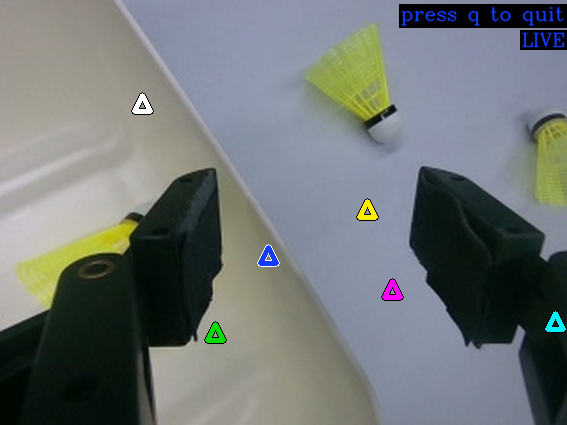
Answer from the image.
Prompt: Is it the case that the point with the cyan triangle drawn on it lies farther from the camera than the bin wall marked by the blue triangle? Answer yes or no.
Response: No.

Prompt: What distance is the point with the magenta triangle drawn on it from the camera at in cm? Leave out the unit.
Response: 26.8

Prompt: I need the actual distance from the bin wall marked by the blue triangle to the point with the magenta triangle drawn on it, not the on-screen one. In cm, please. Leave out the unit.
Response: 9.0

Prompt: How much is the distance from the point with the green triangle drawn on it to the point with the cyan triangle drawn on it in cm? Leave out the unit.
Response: 19.9

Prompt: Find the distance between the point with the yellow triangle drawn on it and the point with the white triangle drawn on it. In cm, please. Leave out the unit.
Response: 17.7

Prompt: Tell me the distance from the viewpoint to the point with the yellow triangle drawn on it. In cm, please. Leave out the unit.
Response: 28.6

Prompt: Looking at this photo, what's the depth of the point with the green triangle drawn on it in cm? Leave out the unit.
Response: 23.4

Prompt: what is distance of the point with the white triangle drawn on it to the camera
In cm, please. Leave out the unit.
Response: 26.6

